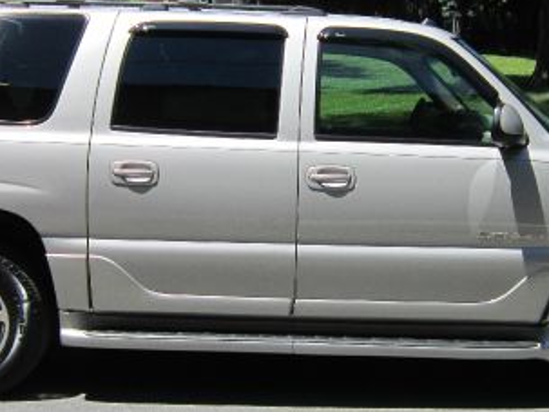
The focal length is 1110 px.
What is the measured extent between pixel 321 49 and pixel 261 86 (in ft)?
1.17

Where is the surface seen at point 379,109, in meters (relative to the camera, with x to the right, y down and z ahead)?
(0.53, -0.49, 5.64)

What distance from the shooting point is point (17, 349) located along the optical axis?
5480 mm

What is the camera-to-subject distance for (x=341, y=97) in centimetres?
553

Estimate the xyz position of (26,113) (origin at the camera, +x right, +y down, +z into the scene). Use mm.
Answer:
(-1226, -456, 5472)

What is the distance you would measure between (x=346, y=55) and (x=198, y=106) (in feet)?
2.60

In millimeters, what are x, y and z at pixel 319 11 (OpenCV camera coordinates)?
(231, -991, 5678)

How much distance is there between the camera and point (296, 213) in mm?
5302

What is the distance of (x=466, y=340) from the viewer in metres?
5.45

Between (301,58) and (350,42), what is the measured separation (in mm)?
277

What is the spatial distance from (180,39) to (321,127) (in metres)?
0.85

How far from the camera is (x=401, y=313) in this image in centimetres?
539

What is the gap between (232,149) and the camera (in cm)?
533

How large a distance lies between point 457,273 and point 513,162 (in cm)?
60

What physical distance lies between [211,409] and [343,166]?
1.40 metres

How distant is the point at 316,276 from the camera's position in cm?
534

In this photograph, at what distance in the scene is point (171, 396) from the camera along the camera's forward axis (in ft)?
18.9

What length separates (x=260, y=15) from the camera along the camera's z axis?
5.63 m
